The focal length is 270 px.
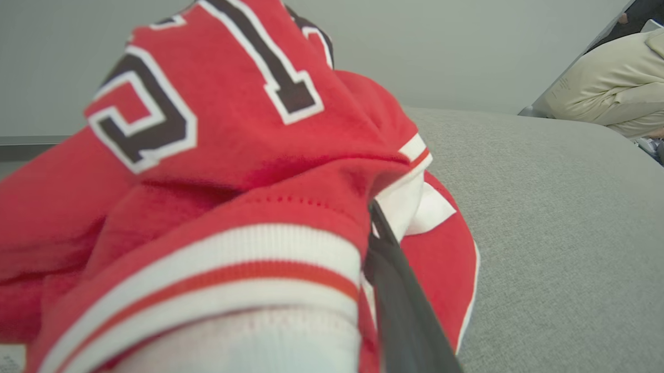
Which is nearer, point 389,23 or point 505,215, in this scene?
point 505,215

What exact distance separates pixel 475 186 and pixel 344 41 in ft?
1.30

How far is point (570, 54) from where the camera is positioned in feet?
2.16

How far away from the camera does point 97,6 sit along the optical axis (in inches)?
14.42

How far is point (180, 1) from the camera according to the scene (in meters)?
0.39

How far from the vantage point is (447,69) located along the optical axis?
2.016 ft

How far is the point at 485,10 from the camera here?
530 millimetres

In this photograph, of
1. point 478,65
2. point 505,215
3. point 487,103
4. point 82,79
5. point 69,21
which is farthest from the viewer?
point 487,103

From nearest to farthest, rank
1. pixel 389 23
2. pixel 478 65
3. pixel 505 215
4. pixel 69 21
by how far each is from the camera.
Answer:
pixel 505 215
pixel 69 21
pixel 389 23
pixel 478 65

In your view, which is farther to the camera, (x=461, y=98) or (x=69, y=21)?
(x=461, y=98)

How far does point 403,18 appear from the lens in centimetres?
50.8

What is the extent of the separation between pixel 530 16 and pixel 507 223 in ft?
1.91

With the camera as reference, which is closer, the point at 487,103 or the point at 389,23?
the point at 389,23

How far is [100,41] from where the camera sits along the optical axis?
0.40m

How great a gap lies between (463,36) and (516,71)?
213 mm

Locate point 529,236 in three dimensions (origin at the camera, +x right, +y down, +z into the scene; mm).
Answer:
(165, 41, 217)

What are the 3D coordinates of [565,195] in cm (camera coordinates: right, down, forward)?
(24.5, 0.9, 27.1)

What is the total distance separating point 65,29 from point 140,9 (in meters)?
0.10

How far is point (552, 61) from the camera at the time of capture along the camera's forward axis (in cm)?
66.5

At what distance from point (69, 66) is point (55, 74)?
26 mm

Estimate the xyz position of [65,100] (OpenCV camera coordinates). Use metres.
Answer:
(-0.431, -0.140, 0.435)

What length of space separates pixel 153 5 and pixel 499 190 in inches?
19.85

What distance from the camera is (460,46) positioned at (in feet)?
1.90
